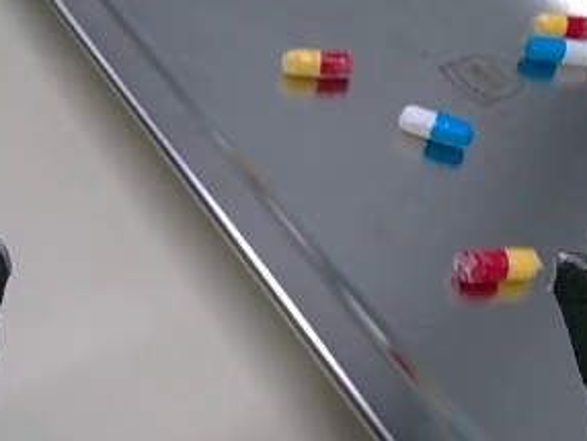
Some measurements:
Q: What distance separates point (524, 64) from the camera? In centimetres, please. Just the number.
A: 25.0
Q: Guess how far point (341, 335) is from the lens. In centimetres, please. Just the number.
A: 15.0
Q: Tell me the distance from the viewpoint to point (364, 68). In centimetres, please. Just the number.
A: 23.9
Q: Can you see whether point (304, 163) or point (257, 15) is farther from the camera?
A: point (257, 15)
